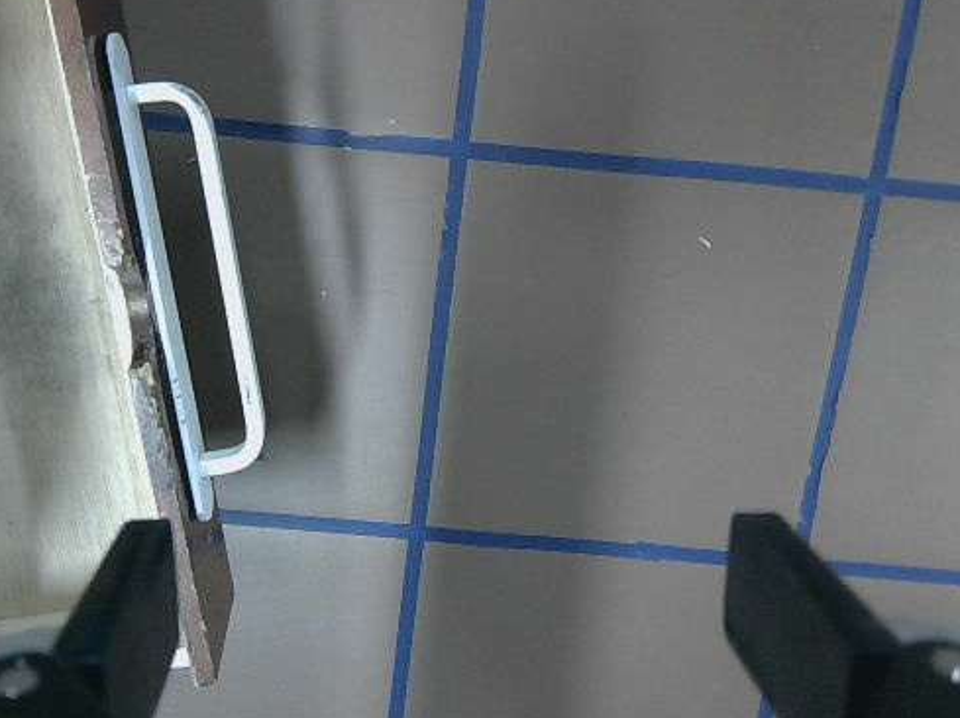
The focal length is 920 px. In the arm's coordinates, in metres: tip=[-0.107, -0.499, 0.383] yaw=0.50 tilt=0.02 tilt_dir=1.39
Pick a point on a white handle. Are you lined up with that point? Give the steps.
White handle: at (128, 97)
Where the gripper would land: (407, 259)
Offset right in the image: about -0.111 m
Offset up in the image: about 0.086 m
Image right, in the arm's axes = (cos(yaw), sin(yaw)) = (cos(0.50), sin(0.50)) = (0.878, 0.479)
Image up, in the arm's axes = (-sin(yaw), cos(yaw)) = (-0.479, 0.878)
Move = offset right * image right + offset up * image up = -0.111 * (0.878, 0.479) + 0.086 * (-0.479, 0.878) = (-0.139, 0.022) m
Goal = tip + move = (-0.107, -0.499) + (-0.139, 0.022) = (-0.246, -0.477) m
Distance to move = sqrt((-0.139)^2 + 0.022^2) = 0.141 m
Lined up (within 0.02 m)? 0.141 >= 0.02, so no
